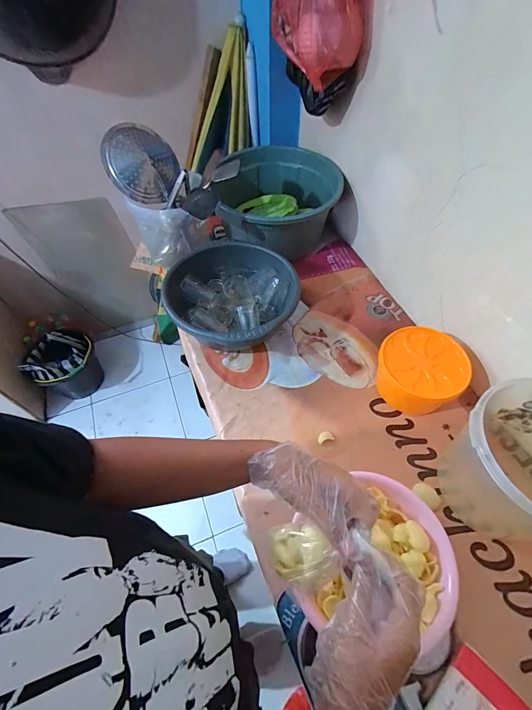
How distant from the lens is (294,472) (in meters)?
0.397

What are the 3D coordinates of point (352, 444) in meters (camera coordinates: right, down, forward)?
(0.198, 0.204, 0.763)

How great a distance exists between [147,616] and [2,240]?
1699 millimetres

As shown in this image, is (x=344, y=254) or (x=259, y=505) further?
(x=344, y=254)

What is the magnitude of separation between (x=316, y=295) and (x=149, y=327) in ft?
4.095

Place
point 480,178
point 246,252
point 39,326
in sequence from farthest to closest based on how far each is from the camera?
point 39,326, point 246,252, point 480,178

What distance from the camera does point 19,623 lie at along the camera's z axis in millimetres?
176

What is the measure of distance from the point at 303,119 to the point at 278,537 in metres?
1.209

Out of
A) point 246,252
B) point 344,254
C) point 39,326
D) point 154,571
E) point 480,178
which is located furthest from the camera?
point 39,326

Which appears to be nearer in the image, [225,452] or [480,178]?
[225,452]

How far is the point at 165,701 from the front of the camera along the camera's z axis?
241 mm

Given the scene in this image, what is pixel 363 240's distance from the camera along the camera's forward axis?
3.821 feet

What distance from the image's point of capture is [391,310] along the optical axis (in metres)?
1.020

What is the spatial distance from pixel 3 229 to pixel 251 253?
3.778ft

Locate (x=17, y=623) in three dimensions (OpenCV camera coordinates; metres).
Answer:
(-0.131, 0.141, 0.175)

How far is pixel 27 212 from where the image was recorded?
1.401 metres

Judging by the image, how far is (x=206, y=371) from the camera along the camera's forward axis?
906 millimetres

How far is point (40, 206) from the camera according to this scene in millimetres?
1416

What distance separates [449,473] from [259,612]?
3.067 ft

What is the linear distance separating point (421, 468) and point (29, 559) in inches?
29.04

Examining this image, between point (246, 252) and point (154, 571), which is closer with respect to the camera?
point (154, 571)

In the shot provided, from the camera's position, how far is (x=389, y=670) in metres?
0.300

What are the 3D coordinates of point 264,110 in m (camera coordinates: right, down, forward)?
(-0.005, -0.978, 1.331)
